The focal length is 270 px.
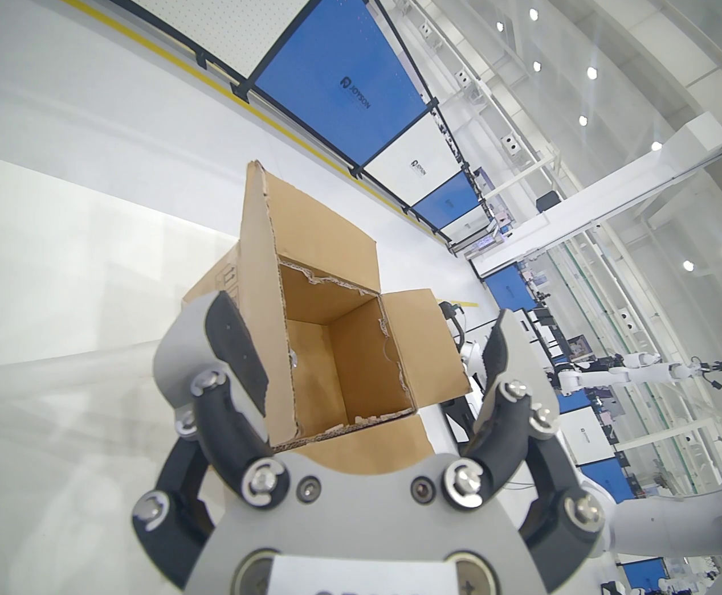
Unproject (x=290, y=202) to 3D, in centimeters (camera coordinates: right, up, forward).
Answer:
(-10.4, 14.2, 40.3)

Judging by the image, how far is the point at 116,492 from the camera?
25.6 centimetres

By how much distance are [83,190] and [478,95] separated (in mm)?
8135

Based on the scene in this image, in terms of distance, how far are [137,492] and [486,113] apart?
843.9 centimetres

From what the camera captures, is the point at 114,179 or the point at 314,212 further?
the point at 114,179

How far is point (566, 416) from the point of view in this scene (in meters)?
6.42

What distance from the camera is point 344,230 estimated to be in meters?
0.51

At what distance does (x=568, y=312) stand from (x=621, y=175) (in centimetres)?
360.0

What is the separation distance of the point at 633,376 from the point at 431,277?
253.6cm

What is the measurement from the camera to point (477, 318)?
4.94 meters

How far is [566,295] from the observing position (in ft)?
23.61

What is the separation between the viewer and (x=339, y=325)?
593 mm

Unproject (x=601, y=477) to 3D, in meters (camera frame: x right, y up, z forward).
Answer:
(5.801, -4.382, 5.952)

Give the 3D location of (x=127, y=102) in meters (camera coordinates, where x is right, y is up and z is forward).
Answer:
(-1.081, 0.901, 1.185)

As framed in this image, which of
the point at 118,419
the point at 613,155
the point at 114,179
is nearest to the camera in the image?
the point at 118,419

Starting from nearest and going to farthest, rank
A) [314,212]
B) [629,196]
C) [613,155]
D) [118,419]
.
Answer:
[118,419] → [314,212] → [629,196] → [613,155]

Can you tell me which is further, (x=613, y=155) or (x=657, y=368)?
(x=613, y=155)

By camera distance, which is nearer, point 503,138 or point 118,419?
point 118,419

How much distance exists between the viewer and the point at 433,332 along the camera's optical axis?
524mm

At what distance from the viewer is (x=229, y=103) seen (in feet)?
6.00

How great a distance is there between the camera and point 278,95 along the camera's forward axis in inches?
83.32

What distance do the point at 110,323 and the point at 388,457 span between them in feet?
1.27

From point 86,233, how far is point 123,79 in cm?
152.4
